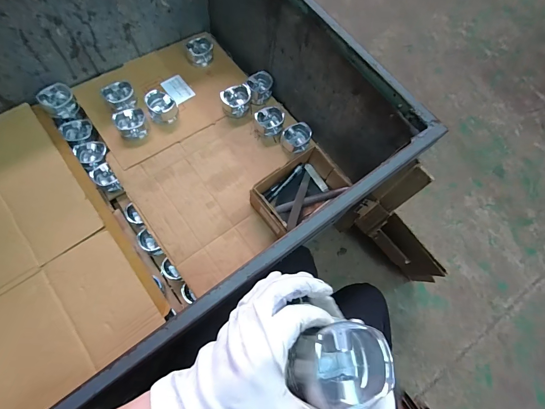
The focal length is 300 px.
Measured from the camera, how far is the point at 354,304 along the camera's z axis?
567 millimetres

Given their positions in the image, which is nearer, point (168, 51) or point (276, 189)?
point (276, 189)

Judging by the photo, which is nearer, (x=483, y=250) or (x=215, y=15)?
(x=215, y=15)

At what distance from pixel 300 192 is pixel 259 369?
0.526m

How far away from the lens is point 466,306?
107.7cm

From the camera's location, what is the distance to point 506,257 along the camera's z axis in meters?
1.158

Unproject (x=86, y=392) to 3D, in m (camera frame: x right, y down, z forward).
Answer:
(-0.198, 0.200, 0.319)

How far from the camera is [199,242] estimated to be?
700 millimetres

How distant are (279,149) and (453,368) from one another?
3.061ft

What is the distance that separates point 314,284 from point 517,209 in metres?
1.382

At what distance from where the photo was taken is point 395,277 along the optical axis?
108.9 centimetres

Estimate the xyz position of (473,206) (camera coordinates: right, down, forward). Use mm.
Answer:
(824, 7, 1224)

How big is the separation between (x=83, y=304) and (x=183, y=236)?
24.0cm

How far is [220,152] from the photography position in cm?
78.4

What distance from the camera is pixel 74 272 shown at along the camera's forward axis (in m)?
0.643

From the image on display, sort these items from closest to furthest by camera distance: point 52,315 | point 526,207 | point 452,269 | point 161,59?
point 52,315 < point 161,59 < point 452,269 < point 526,207

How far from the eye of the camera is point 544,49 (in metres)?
1.539

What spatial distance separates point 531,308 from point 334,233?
75.1 cm

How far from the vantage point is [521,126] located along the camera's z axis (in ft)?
4.533

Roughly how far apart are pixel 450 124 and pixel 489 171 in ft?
0.852

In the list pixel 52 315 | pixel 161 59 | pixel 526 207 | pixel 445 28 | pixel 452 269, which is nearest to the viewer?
pixel 52 315

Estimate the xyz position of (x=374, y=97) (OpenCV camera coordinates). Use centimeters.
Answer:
(18.9, -19.8, 55.3)

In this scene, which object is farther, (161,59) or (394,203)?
(161,59)
